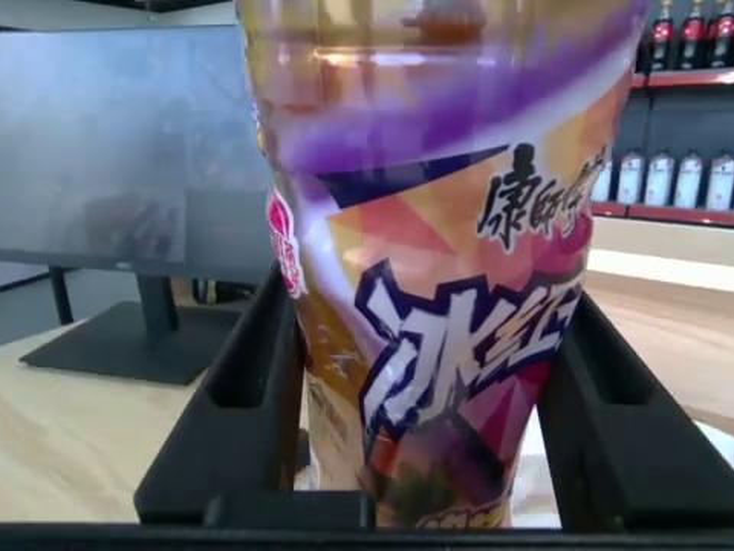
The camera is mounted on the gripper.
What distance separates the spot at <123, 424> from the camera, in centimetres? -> 50.3 cm
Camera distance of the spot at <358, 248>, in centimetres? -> 7.1 cm
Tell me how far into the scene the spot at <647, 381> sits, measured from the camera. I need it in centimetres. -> 8.3 cm
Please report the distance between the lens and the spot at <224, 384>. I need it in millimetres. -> 88 mm
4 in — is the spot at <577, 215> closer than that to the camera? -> yes
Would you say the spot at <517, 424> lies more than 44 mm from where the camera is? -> yes
